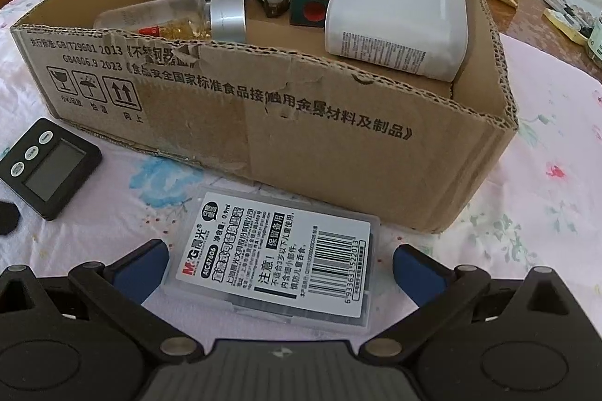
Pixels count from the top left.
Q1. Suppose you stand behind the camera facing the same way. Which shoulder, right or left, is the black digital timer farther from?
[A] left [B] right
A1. B

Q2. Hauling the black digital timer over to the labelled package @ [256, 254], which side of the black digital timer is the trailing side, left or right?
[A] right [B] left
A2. B

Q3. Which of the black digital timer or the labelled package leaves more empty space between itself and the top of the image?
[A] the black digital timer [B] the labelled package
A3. B

